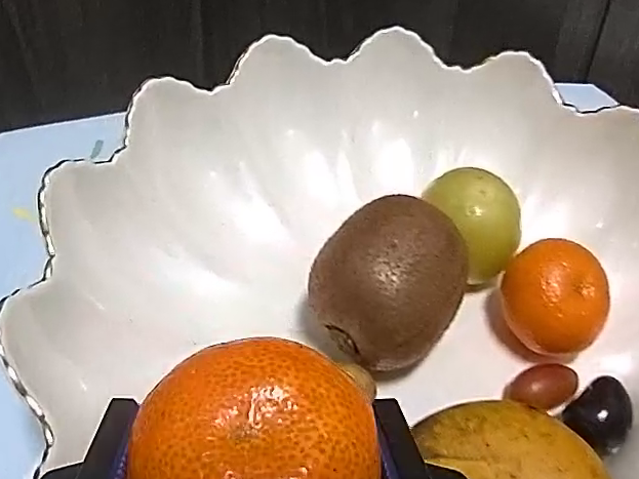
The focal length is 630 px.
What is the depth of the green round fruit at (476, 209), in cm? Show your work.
True size ~ 4.5 cm
Edge pixels: (455, 168), (505, 267)
Size in pixels = sqrt((505 - 455)**2 + (267 - 168)**2) = 111 px
Depth = focal length * true size / size in pixels = 630 * 4.5 / 111 = 25.5 cm
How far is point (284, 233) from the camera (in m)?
0.28
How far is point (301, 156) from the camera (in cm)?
28.8
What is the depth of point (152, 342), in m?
0.23
